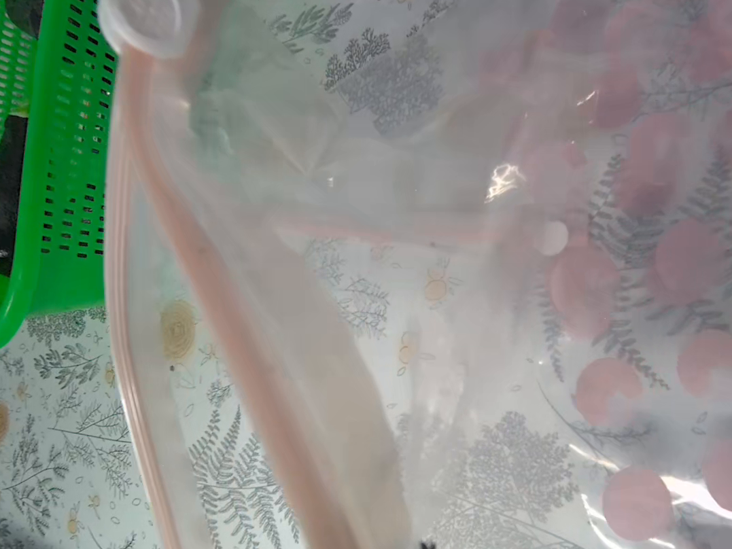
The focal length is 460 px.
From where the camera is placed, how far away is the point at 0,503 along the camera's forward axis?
463 millimetres

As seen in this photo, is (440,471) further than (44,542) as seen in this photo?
No

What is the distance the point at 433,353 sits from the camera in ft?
0.80

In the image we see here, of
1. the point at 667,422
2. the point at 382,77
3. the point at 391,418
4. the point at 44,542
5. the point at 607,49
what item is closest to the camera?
the point at 667,422

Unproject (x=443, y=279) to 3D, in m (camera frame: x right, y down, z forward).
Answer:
(0.043, 0.003, 0.244)

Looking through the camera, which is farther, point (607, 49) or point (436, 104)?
point (436, 104)

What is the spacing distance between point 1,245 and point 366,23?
0.36m

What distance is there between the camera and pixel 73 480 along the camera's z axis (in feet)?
1.32

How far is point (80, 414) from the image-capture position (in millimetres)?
405

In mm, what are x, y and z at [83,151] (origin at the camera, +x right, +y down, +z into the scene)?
(-177, -71, 309)

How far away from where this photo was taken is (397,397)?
0.823 ft

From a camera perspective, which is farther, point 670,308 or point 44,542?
point 44,542

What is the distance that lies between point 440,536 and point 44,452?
0.39 m

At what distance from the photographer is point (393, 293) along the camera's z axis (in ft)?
0.85

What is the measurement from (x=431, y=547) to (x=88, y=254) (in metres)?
0.28

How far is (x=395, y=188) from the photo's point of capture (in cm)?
26.6

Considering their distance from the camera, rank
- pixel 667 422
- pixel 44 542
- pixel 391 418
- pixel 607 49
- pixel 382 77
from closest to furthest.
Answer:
pixel 667 422 < pixel 607 49 < pixel 391 418 < pixel 382 77 < pixel 44 542

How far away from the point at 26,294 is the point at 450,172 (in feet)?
0.85

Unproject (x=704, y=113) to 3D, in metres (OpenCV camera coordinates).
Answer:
(0.145, -0.064, 0.191)

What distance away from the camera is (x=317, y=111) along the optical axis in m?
0.30

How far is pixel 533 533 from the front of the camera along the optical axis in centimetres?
20.5

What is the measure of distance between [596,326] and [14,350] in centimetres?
52.9

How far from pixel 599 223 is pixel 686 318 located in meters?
0.05
